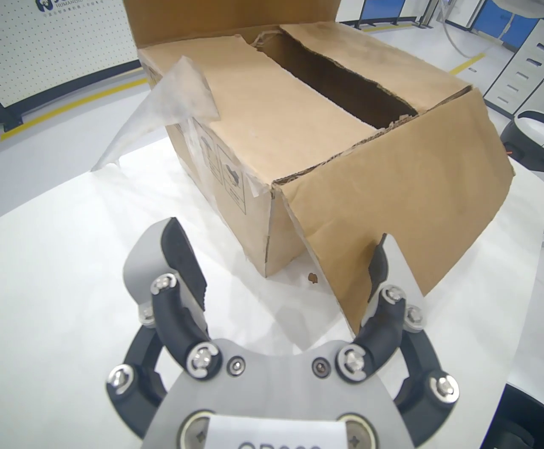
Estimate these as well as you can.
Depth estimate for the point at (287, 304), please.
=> 23.1 cm
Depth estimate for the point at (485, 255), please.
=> 28.9 cm
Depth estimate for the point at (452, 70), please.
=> 238.8 cm
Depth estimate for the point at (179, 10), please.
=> 18.9 cm
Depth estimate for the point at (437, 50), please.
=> 274.0 cm
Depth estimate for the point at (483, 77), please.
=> 242.8 cm
